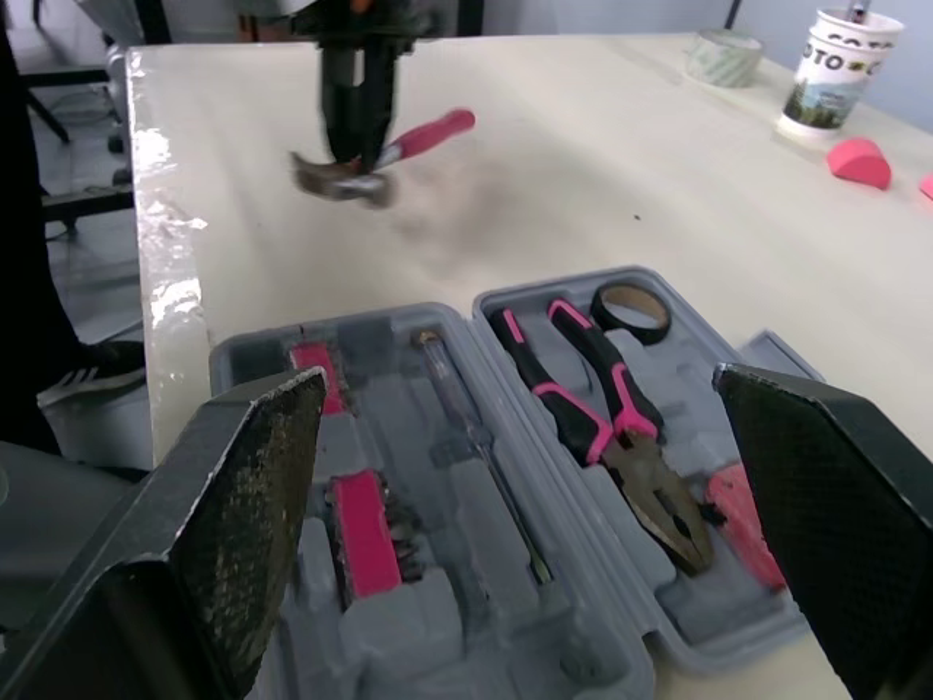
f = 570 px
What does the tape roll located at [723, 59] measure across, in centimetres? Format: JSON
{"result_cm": 7.6}

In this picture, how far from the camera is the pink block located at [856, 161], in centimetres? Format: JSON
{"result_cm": 50.3}

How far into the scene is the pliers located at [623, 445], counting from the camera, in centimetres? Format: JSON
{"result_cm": 24.8}

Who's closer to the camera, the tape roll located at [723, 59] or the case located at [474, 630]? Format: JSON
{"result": "case"}

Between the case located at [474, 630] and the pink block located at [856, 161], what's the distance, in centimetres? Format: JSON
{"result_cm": 53.3}

